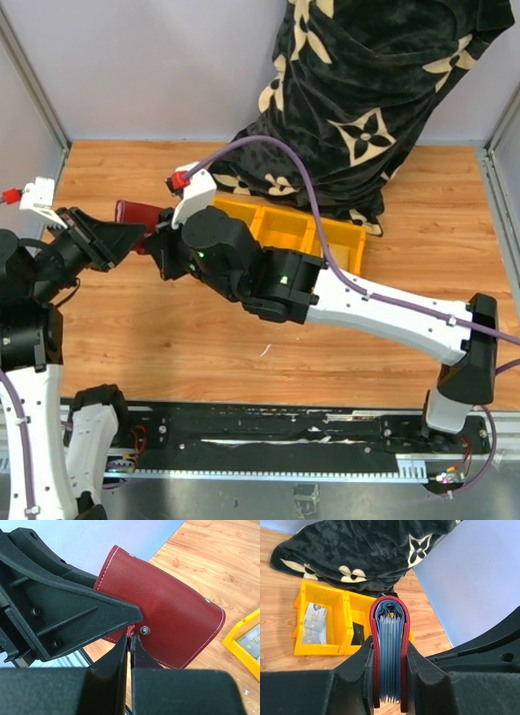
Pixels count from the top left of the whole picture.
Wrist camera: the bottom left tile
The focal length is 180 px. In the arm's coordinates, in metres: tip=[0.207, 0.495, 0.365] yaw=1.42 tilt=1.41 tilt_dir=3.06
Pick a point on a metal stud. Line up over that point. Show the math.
Metal stud: pixel (145, 630)
Going straight down, the gripper lands at: (130, 639)
Offset right in the image ≈ 0.013 m
Offset up in the image ≈ 0.006 m
Image right, in the arm's axes = (cos(yaw), sin(yaw)) = (cos(1.42), sin(1.42)) = (0.150, 0.989)
Image up, in the arm's axes = (-sin(yaw), cos(yaw)) = (-0.989, 0.150)
Move = offset right · image right + offset up · image up = 0.013 · (0.150, 0.989) + 0.006 · (-0.989, 0.150) = (-0.004, 0.014) m
Goal = tip + move = (0.207, 0.495) + (-0.004, 0.014) = (0.203, 0.509) m
Length of the move = √((-0.004)² + 0.014²) = 0.015 m
Lined up already (within 0.02 m)? 0.015 < 0.02, so yes
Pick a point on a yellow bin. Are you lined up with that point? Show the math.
Yellow bin: pixel (238, 643)
Going straight down, the gripper lands at: (130, 639)
Offset right in the image ≈ 0.127 m
Offset up in the image ≈ 0.085 m (as if seen from straight overhead; perspective puts the point's pixel below the landing spot)
Image right, in the arm's axes = (cos(yaw), sin(yaw)) = (cos(1.42), sin(1.42)) = (0.150, 0.989)
Image up, in the arm's axes = (-sin(yaw), cos(yaw)) = (-0.989, 0.150)
Move = offset right · image right + offset up · image up = 0.127 · (0.150, 0.989) + 0.085 · (-0.989, 0.150) = (-0.065, 0.138) m
Goal = tip + move = (0.207, 0.495) + (-0.065, 0.138) = (0.142, 0.633) m
Length of the move = √((-0.065)² + 0.138²) = 0.153 m
Lined up (within 0.02 m)? 0.153 ≥ 0.02, so no
